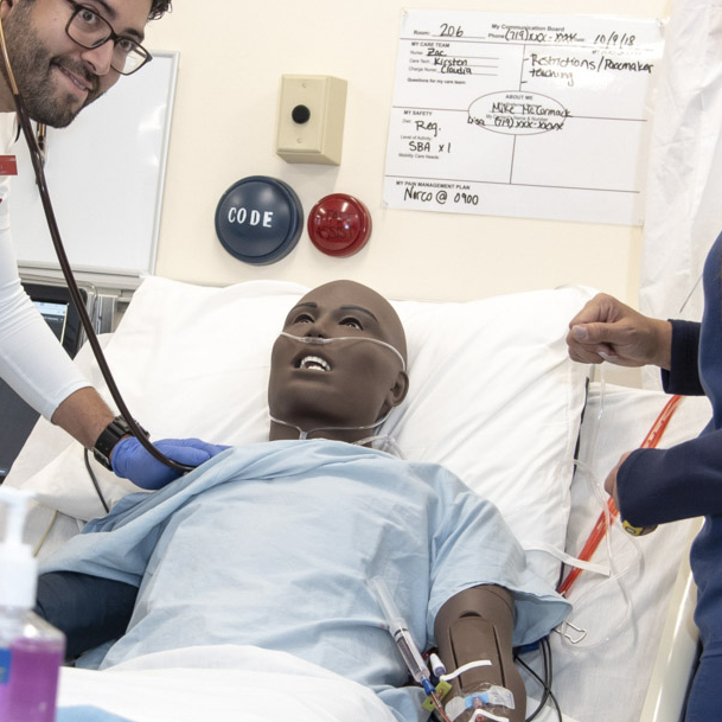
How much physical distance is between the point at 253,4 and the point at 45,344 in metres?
0.92

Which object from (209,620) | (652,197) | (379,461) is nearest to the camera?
(209,620)

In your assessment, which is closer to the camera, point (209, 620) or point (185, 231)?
point (209, 620)

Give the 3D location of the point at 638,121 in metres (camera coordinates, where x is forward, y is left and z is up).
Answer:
(2.50, -0.52, 0.45)

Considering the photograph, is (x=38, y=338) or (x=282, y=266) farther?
(x=282, y=266)

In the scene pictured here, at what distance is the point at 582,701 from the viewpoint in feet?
6.17

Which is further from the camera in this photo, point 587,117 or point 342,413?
point 587,117

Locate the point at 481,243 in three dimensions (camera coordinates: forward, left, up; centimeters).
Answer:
(255, -23, 23)

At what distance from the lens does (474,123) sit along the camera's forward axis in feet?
8.42

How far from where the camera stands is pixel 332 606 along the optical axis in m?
1.69

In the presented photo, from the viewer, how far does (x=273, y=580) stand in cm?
171

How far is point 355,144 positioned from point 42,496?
0.94 metres

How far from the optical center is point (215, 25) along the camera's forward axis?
2679 mm

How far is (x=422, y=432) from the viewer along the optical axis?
2232 mm

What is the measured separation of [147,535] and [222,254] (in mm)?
868

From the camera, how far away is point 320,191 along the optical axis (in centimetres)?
262

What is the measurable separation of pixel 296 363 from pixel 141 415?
1.08 ft

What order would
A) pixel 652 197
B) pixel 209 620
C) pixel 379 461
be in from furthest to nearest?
pixel 652 197 > pixel 379 461 > pixel 209 620

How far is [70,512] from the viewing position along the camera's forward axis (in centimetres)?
219

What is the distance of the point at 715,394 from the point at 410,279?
125cm

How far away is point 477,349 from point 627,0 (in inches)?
30.0

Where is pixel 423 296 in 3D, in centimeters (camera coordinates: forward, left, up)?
(256, -12, 12)

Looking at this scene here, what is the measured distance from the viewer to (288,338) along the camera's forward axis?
2.17 m
